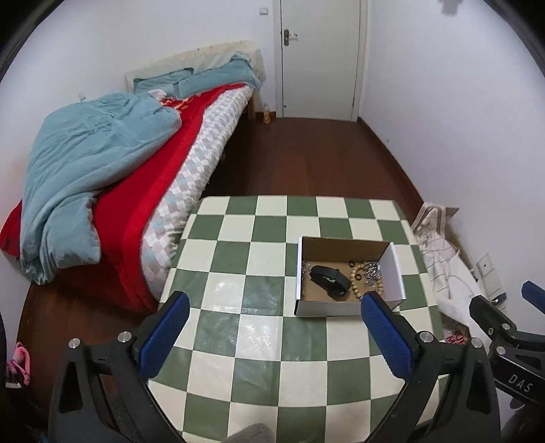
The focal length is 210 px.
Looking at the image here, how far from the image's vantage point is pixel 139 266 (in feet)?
1.378

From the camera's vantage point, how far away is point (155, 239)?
17.53 inches

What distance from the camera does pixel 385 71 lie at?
1.223 m

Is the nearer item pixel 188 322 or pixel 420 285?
pixel 188 322

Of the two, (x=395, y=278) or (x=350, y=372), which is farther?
(x=395, y=278)

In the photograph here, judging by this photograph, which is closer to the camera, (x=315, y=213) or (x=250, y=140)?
(x=315, y=213)

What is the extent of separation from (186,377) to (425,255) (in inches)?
34.72

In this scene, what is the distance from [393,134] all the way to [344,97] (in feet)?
2.886

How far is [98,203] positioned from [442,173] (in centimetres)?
155.8

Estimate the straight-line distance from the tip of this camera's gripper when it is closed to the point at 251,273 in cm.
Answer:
28.0

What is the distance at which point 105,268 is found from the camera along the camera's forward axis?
1.426 ft

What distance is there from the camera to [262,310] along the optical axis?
35.3 centimetres

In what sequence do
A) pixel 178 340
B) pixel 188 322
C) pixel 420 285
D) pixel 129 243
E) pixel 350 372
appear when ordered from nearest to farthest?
pixel 350 372
pixel 178 340
pixel 188 322
pixel 420 285
pixel 129 243

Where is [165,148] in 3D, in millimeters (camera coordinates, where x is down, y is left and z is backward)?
(-322, 422, -685)

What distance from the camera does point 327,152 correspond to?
1.576 meters

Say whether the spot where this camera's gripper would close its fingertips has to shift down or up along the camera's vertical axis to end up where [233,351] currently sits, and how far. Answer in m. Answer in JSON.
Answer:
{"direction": "down", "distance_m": 0.166}

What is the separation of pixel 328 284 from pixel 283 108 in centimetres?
223.3

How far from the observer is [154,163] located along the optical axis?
2.012 ft

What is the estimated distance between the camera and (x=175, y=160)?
0.631 meters

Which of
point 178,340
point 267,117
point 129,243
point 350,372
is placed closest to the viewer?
point 350,372

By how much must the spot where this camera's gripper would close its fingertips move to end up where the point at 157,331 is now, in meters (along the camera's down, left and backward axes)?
(0.009, 0.051, 0.057)

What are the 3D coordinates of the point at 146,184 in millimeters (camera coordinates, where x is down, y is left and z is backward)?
(-140, 383, -532)

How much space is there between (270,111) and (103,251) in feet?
7.270

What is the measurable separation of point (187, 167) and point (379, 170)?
1.380m

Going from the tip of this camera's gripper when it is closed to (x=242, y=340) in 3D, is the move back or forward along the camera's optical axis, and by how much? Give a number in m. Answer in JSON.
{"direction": "forward", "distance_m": 0.187}

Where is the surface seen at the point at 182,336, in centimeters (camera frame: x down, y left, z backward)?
(18.9, 16.6, -31.7)

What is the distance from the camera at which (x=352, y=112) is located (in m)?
2.009
